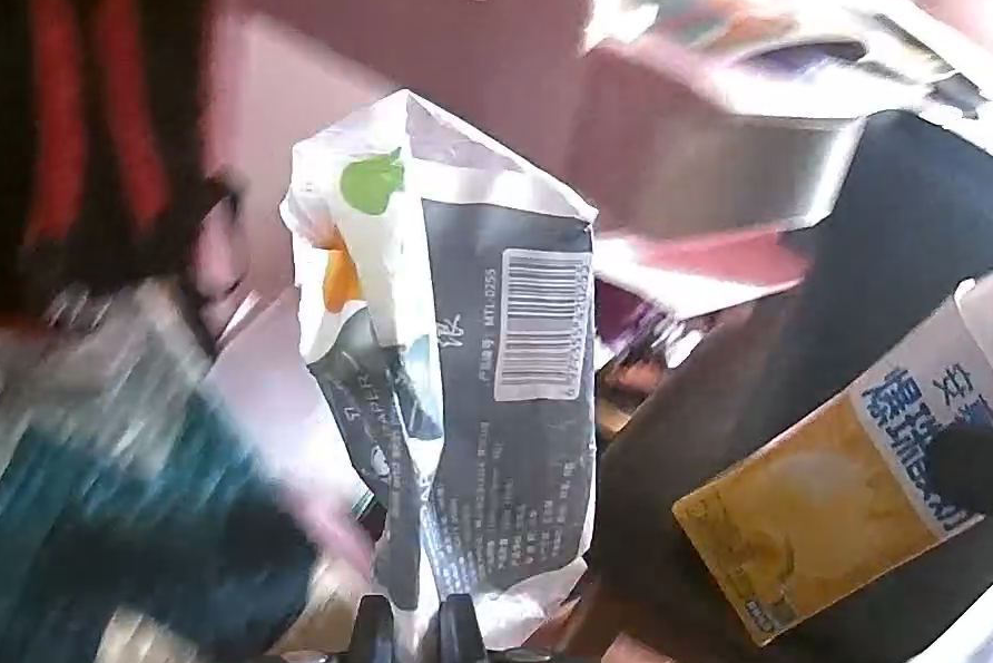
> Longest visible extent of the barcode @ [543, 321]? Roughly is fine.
Looks like 3 cm.
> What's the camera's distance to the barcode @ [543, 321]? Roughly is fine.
The barcode @ [543, 321] sits about 16 cm away.
